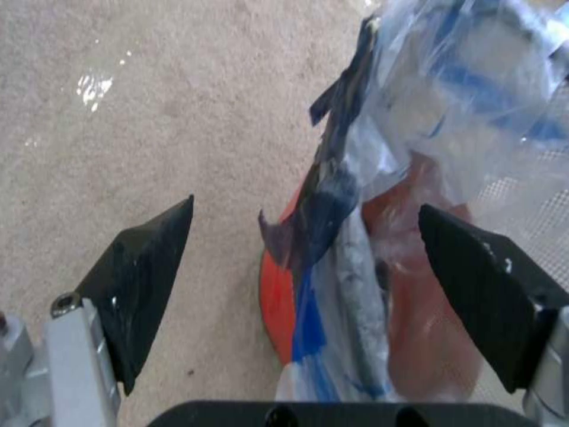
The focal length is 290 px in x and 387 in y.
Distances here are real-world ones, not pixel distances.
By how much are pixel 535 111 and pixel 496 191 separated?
5.9cm

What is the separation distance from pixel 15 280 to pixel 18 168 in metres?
0.09

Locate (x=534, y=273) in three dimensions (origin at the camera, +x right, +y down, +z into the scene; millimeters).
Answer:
(75, 13, 86)

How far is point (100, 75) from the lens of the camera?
36.4 centimetres

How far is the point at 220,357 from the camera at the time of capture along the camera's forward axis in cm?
33.5

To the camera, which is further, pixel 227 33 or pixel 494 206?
pixel 227 33

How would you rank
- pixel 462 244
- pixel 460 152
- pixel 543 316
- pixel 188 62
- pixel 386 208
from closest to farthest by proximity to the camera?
1. pixel 543 316
2. pixel 462 244
3. pixel 460 152
4. pixel 386 208
5. pixel 188 62

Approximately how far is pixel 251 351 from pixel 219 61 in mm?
299

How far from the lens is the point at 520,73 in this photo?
19.0 cm

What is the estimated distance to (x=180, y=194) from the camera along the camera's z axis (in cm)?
36.1

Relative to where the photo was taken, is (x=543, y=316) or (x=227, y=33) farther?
(x=227, y=33)

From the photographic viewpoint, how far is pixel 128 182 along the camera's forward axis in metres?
0.35

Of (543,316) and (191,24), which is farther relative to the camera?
(191,24)

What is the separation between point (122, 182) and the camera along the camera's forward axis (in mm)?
345

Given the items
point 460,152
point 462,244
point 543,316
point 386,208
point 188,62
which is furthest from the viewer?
point 188,62

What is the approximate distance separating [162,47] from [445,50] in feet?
1.16

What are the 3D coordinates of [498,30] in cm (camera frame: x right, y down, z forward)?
(13.7, -8.7, 18.3)

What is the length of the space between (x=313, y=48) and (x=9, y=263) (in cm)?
44.1

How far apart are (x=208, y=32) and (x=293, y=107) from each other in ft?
0.48

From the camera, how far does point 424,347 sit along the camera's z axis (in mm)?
317

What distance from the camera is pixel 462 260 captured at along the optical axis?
0.10m

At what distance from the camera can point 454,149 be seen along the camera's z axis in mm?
238

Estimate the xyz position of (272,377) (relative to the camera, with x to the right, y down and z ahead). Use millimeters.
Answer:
(-14, 149, 348)
